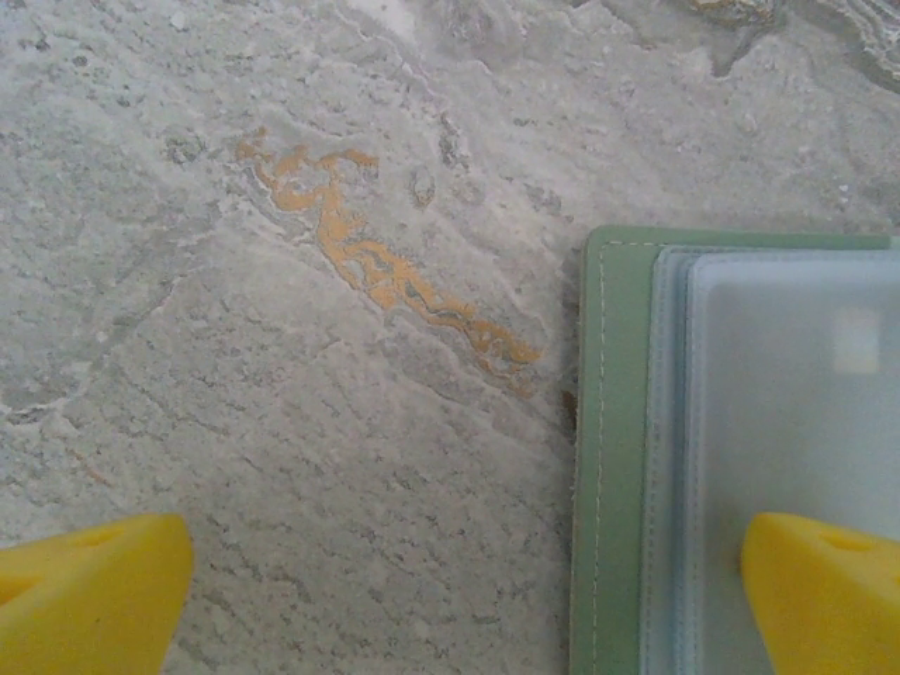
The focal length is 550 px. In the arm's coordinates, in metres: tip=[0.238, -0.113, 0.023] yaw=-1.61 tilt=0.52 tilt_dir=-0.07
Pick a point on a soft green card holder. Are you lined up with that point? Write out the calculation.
Soft green card holder: at (620, 253)
Where the gripper would land: (463, 528)
Gap right in the image ≈ 0.029 m
Gap up in the image ≈ 0.050 m
Image right, in the arm's axes = (cos(yaw), sin(yaw)) = (cos(-1.61), sin(-1.61)) = (-0.039, -0.999)
Image up, in the arm's axes = (-sin(yaw), cos(yaw)) = (0.999, -0.039)
Move = gap right * image right + gap up * image up = 0.029 * (-0.039, -0.999) + 0.050 * (0.999, -0.039) = (0.049, -0.031) m
Target = tip + move = (0.238, -0.113) + (0.049, -0.031) = (0.287, -0.144) m
Length of the move = sqrt(0.049^2 + (-0.031)^2) = 0.058 m
Lined up (within 0.02 m)? 0.058 >= 0.02, so no
